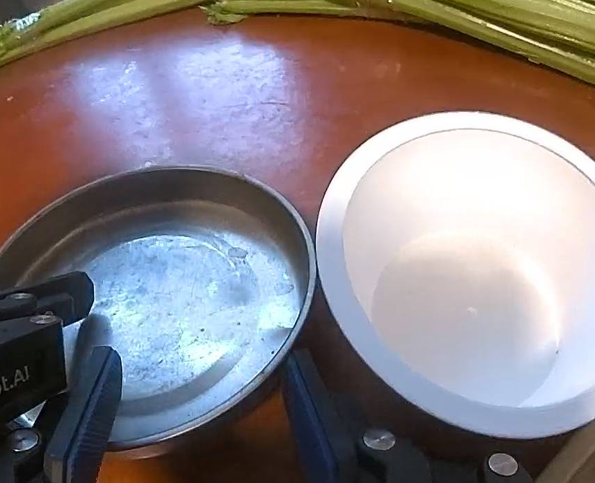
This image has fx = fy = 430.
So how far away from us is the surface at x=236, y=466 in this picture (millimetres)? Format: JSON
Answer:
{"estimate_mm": 128}
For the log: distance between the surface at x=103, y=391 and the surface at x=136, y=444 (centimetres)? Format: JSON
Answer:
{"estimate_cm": 2.2}
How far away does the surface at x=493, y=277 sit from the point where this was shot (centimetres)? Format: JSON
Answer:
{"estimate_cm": 15.0}
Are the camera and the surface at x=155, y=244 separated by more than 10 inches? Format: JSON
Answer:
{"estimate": false}
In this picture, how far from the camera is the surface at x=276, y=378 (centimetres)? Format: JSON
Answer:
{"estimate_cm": 11.5}
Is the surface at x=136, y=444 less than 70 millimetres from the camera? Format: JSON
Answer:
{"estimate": false}
